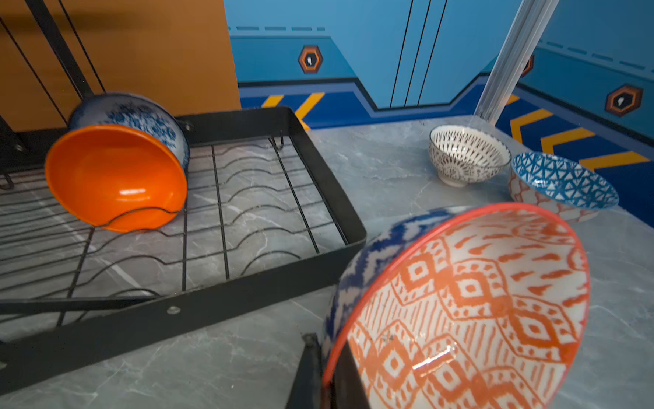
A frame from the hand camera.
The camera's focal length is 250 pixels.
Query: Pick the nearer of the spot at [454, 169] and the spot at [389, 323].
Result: spot at [389, 323]
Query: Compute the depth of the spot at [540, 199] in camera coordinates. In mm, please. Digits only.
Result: 303
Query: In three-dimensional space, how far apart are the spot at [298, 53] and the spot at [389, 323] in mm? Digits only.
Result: 451
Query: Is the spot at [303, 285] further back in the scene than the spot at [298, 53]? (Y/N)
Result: N
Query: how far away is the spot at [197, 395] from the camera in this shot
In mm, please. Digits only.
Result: 187
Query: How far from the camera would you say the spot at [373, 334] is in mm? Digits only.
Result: 124
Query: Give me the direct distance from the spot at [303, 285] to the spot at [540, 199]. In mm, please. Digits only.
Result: 305
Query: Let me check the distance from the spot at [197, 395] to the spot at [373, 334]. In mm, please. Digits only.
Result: 156
